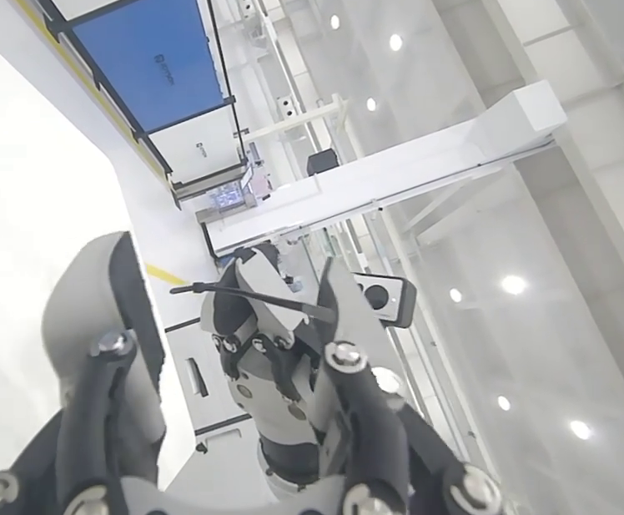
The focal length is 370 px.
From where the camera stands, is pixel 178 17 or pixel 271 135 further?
pixel 271 135

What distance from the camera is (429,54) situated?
3.715 m

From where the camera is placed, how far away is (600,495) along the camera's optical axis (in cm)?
381.8

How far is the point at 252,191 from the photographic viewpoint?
10.747ft

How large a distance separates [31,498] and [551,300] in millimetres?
4063

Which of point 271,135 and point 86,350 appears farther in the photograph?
point 271,135

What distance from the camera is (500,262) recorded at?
3959 millimetres

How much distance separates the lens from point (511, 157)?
329.7 centimetres

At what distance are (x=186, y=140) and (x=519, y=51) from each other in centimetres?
252.1

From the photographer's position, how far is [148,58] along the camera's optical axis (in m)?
1.537

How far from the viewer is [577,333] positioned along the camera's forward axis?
3.518 meters

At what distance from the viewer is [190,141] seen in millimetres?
2285

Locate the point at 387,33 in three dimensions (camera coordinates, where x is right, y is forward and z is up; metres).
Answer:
(0.715, 4.029, 2.321)

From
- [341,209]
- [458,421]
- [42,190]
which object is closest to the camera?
[42,190]

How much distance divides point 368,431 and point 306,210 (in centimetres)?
326.3

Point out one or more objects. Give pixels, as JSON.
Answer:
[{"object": "zip tie", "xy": [240, 295]}]

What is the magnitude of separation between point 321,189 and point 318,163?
0.493m

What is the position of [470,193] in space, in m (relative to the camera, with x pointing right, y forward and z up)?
(1.425, 4.004, 0.637)
